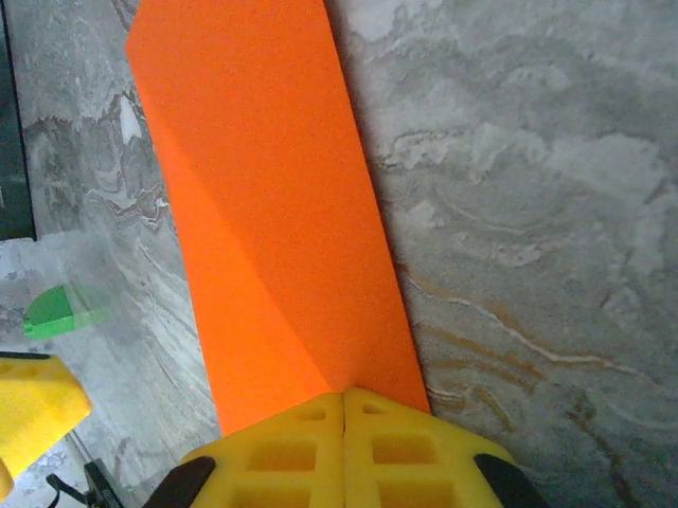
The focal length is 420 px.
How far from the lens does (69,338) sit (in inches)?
15.63

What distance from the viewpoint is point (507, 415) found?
0.067m

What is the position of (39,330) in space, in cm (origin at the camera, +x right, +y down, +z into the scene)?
(-25.0, 6.4, 34.1)

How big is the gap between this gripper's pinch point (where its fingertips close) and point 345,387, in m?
0.005

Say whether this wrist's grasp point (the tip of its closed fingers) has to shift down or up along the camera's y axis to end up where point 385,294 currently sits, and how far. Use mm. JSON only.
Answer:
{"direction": "up", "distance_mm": 28}

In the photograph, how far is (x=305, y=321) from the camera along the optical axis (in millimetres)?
100

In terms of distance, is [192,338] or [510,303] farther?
[192,338]

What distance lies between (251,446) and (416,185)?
2.04 inches

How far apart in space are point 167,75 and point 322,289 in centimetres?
8.5

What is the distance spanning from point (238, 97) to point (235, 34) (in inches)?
0.55

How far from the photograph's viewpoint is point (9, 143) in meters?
0.338

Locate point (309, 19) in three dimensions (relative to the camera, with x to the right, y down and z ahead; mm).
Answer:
(-6, -44, 77)

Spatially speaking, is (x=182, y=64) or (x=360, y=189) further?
(x=182, y=64)

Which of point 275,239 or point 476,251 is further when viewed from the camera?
point 275,239

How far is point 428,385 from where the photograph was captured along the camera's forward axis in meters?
0.078

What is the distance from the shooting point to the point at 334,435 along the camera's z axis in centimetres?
7.0

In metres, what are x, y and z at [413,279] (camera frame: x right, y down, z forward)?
(0.013, 0.005, 0.075)

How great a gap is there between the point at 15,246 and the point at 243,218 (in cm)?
63.7

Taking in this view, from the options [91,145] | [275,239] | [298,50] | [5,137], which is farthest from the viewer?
[5,137]

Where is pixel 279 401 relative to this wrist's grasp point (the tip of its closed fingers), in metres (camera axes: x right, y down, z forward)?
(-0.019, 0.007, 0.026)

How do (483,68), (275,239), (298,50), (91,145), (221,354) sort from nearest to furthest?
(483,68), (298,50), (275,239), (221,354), (91,145)

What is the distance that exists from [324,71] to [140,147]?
4.32 inches

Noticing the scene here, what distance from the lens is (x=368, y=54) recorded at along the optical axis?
0.235 feet

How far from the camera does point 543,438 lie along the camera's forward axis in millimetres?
63

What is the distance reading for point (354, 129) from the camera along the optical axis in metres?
0.075

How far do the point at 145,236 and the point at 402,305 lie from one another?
137mm

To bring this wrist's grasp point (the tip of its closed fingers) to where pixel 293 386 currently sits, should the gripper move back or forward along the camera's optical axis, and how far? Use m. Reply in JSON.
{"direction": "forward", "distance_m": 0.018}
